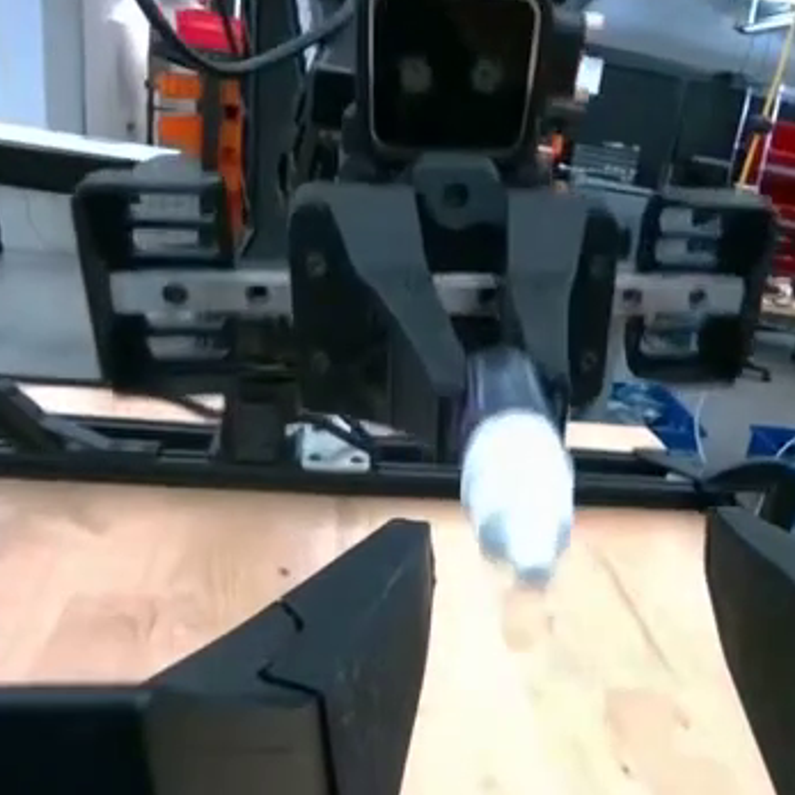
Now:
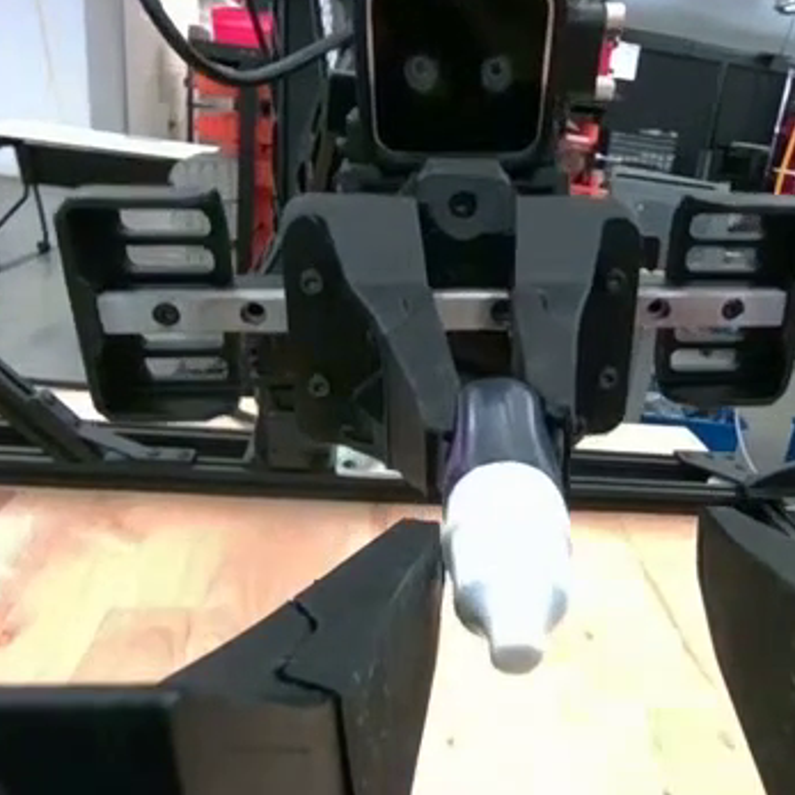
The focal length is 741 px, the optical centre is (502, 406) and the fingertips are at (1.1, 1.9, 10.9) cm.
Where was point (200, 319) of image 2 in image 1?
[206, 299]
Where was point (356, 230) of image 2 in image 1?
[359, 216]
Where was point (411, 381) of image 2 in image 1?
[418, 351]
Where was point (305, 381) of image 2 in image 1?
[308, 357]
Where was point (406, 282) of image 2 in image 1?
[407, 265]
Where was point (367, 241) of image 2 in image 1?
[370, 227]
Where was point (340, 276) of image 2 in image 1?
[345, 258]
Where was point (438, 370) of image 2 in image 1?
[443, 341]
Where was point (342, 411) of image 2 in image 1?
[341, 385]
